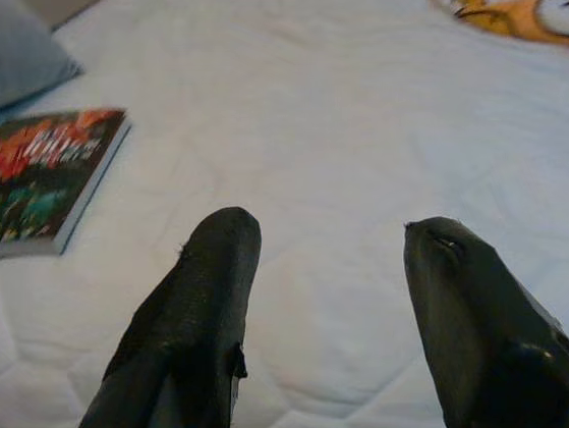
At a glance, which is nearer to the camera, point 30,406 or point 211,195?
point 30,406

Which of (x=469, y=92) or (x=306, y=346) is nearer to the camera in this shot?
(x=306, y=346)

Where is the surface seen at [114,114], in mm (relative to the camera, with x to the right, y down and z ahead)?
(-193, -113, 475)

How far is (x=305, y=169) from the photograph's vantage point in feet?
1.35

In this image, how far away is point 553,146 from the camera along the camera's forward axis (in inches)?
16.15

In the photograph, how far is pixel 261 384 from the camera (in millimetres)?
277

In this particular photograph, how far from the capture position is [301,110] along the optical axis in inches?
19.53

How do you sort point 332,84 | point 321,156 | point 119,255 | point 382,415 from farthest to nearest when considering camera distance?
point 332,84 → point 321,156 → point 119,255 → point 382,415

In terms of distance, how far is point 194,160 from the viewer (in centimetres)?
43.2

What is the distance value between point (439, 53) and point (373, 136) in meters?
0.25

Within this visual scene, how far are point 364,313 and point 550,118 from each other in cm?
33.4

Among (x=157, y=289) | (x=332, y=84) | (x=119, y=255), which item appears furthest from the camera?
(x=332, y=84)

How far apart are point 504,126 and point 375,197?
18.9 centimetres

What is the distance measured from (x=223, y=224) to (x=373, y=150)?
35.8 cm

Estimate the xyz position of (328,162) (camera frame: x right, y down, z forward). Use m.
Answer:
(0.044, -0.051, 0.418)

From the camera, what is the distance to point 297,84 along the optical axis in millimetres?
550

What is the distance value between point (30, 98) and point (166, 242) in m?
0.36

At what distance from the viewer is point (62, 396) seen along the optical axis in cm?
29.3

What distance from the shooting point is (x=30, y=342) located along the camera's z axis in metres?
0.31

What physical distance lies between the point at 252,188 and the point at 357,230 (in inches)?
4.33

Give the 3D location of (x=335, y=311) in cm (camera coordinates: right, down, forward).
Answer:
(3.6, 6.9, 29.4)

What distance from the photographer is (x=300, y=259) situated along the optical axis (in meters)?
0.33
